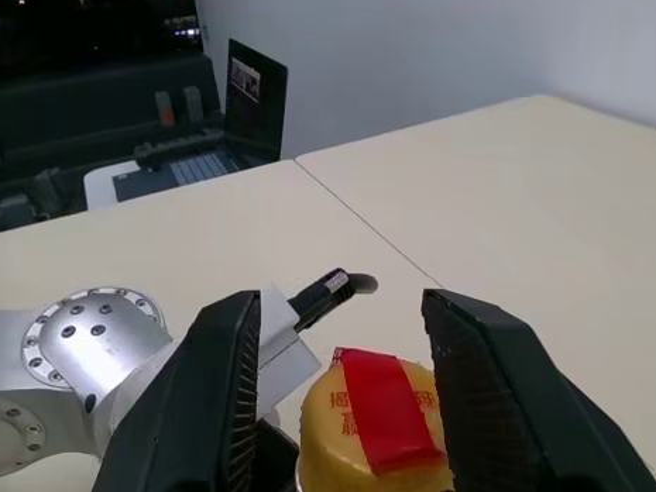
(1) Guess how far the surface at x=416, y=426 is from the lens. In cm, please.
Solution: Approximately 8.9 cm.
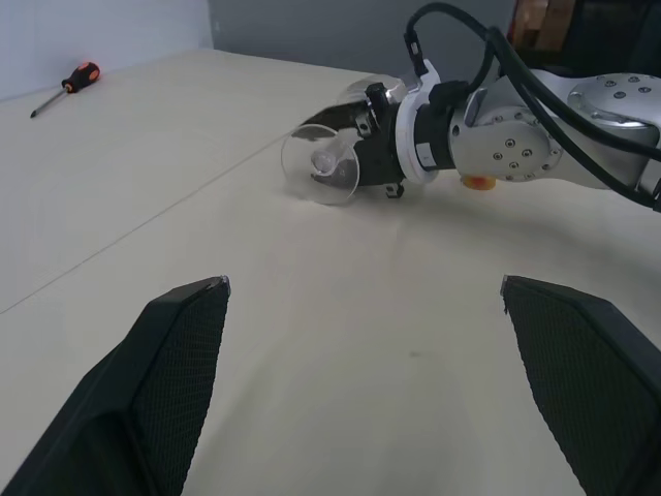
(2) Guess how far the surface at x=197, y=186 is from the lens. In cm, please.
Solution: Approximately 36.5 cm.
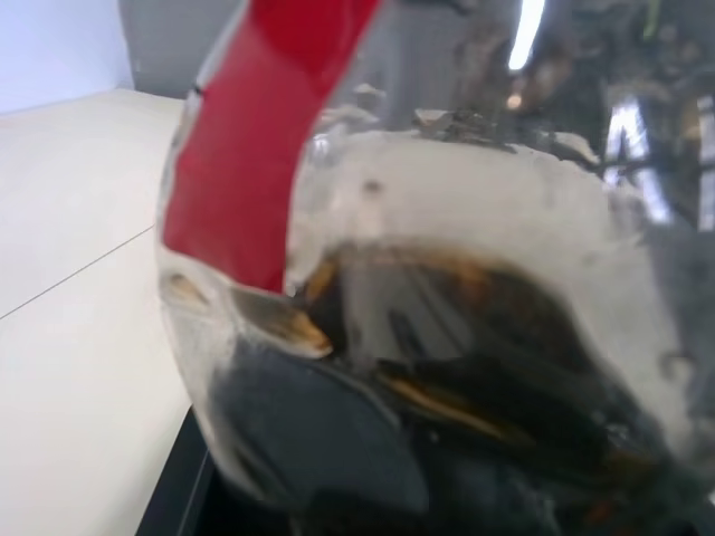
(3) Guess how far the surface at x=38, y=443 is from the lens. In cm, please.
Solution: Approximately 19.2 cm.
